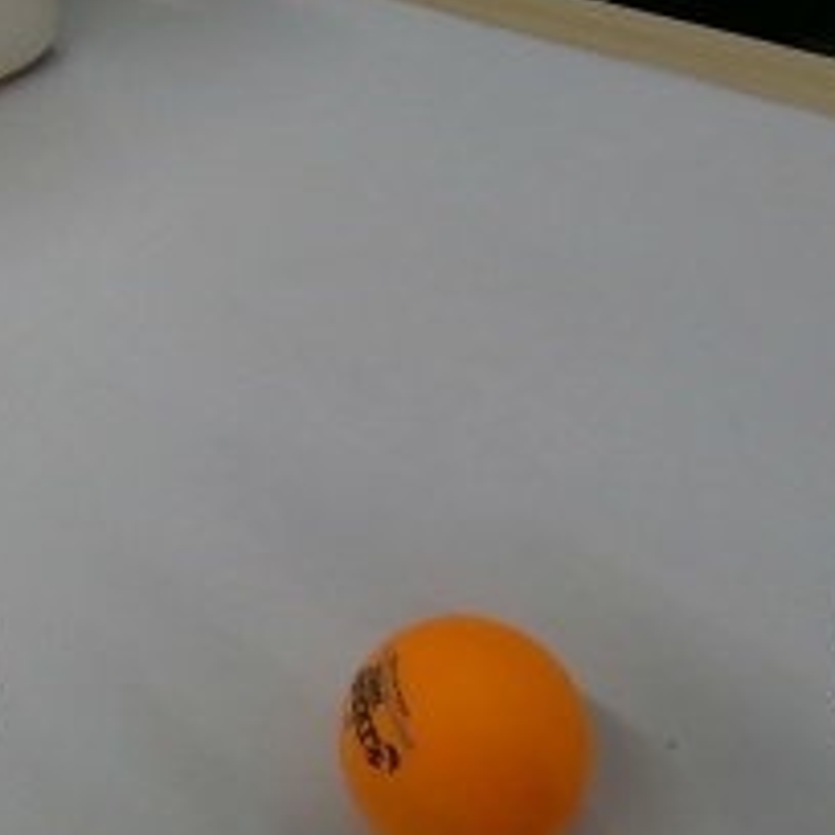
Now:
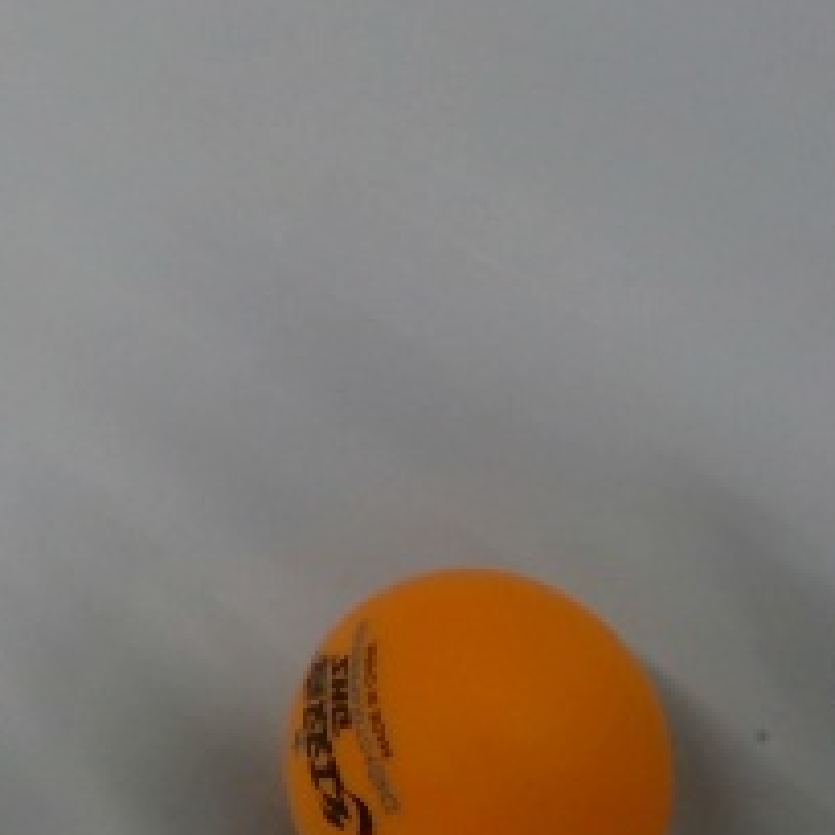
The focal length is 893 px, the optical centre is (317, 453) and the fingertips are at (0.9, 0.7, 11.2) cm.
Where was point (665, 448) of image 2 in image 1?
[598, 551]
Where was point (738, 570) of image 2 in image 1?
[650, 635]
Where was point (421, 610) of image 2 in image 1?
[428, 635]
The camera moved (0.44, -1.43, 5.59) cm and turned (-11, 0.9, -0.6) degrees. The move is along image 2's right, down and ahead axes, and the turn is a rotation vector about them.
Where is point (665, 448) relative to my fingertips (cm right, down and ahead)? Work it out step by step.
Match in image 1: (598, 551)
Lens distortion: small
Corrected for the turn = (598, 551) rotated by (11, -0.9, 0.6) degrees = (582, 382)
Parallax in x = 582 - 665 = -83 px
Pixels from centre = 582 - 317 = 265 px
Depth = (focal length × move right - pixels from centre × move ahead) / parallax = (893 × 0.44 - 265 × 5.59) / (-83) = (392.92 - 1481.35) / (-83) = -1088.43 / (-83) = 13.1 cm
Right of the camera = (x - centre x) × depth / focal length = (665 - 317) × 13.1 / 893 = 5.1 cm
Down from the camera = (y - centre y) × depth / focal length = (448 - 453) × 13.1 / 893 = -0.1 cm
From the fingertips = (right, down, depth) - fingertips = (5.1, -0.1, 13.1) - (0.9, 0.7, 11.2) = (4.2, -0.8, 1.9) cm
Between the fingers? no
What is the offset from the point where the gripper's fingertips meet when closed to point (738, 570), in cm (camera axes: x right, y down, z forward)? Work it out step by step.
Match in image 1: (650, 635)
Lens distortion: small
Corrected for the turn = (650, 635) rotated by (11, -0.9, 0.6) degrees = (627, 464)
Parallax in x = 627 - 738 = -111 px
Pixels from centre = 627 - 317 = 310 px
Depth = (focal length × move right - pixels from centre × move ahead) / parallax = (893 × 0.44 - 310 × 5.59) / (-111) = (392.92 - 1732.9) / (-111) = -1339.98 / (-111) = 12.1 cm
Right of the camera = (x - centre x) × depth / focal length = (738 - 317) × 12.1 / 893 = 5.7 cm
Down from the camera = (y - centre y) × depth / focal length = (570 - 453) × 12.1 / 893 = 1.6 cm
From the fingertips = (right, down, depth) - fingertips = (5.7, 1.6, 12.1) - (0.9, 0.7, 11.2) = (4.8, 0.9, 0.9) cm
Between the fingers? maybe
